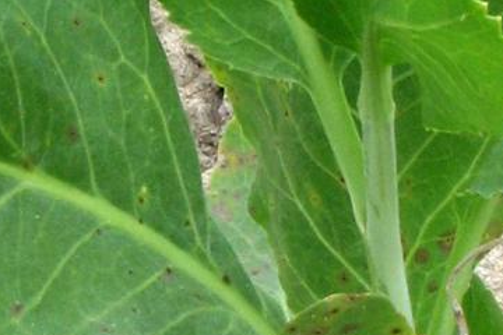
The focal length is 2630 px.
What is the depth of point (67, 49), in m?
0.42
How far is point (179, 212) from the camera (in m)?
0.43
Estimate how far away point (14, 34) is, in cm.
41.5
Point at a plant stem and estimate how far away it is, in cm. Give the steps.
Location: (380, 177)
Opposite edges: (369, 28), (407, 318)
Apparent size = sqrt((407 - 369)^2 + (318 - 28)^2) = 292 px
Physical size: about 4.7 cm
Distance = focal length * physical size / apparent size = 2630 * 4.7 / 292 = 42.3 cm
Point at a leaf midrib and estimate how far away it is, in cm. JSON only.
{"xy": [3, 172], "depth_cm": 41.5}
